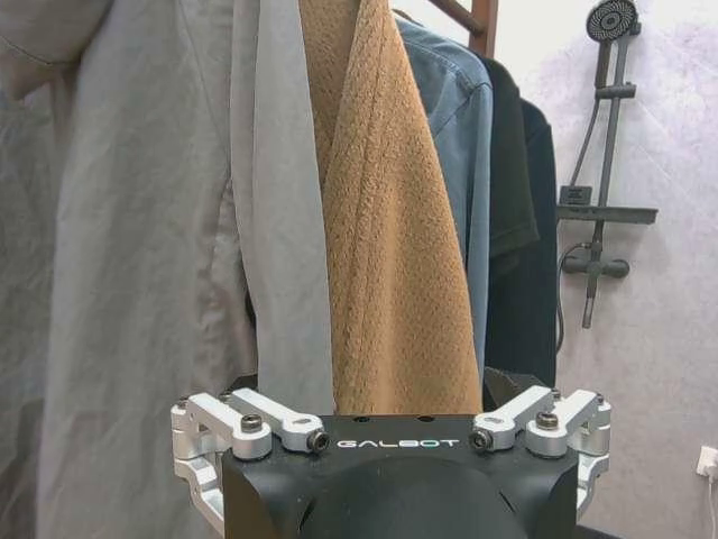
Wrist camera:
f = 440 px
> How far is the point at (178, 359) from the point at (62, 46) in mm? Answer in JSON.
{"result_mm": 190}
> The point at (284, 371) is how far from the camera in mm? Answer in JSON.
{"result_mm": 192}
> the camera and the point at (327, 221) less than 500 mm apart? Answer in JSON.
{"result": true}
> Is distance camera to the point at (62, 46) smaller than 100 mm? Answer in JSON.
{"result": false}
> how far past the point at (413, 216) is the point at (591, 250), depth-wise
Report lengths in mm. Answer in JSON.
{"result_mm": 1108}
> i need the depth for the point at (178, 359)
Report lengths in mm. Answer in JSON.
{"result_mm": 253}
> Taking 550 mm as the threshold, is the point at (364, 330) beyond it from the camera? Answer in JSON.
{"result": false}
